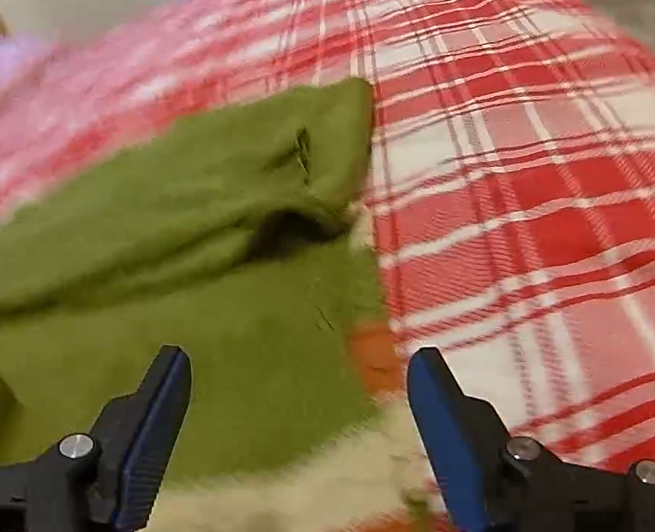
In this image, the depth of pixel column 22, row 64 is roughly 120.4 cm.
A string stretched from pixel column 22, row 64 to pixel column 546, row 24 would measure 157.3 cm.
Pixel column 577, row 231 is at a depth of 19.8 cm.
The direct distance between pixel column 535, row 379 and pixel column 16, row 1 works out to 260.7 cm.
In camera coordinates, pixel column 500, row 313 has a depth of 18.5 cm.
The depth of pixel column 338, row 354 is 19.9 cm.
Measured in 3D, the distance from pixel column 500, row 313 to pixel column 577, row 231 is 6.0 cm.
